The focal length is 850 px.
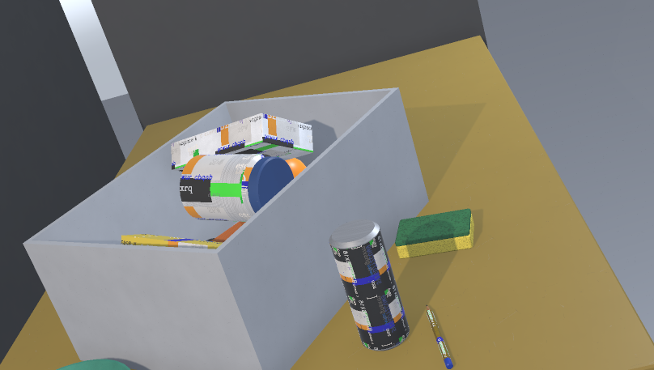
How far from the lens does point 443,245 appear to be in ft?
3.37

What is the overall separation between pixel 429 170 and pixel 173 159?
375 millimetres

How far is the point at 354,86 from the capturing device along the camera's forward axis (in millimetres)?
1728

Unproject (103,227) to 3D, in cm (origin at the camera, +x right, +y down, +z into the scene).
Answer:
(-28.2, 5.3, 107.2)

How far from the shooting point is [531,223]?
1.03 metres

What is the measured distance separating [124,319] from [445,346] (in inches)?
14.19

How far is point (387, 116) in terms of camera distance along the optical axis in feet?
3.54

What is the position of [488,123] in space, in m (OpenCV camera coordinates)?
(0.258, -0.098, 1.355)

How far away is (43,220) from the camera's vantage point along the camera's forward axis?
1492 millimetres

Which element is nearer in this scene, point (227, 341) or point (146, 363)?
point (227, 341)

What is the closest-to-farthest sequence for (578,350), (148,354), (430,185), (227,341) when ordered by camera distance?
(578,350) < (227,341) < (148,354) < (430,185)

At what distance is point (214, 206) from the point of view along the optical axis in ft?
3.25

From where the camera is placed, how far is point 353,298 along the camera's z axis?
865 millimetres

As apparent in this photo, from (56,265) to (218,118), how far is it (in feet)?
1.21

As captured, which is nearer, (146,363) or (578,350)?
(578,350)

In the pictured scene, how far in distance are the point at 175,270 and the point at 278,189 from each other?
0.581 feet

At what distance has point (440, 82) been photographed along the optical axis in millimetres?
1596

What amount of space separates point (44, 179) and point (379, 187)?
746 millimetres

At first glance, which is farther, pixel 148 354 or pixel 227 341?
pixel 148 354

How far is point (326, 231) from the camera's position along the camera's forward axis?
3.164 feet

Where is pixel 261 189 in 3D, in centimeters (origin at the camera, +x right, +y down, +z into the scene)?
(-7.4, 0.5, 95.9)

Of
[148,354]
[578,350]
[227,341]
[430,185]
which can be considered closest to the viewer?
[578,350]

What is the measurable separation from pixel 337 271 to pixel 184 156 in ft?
0.96
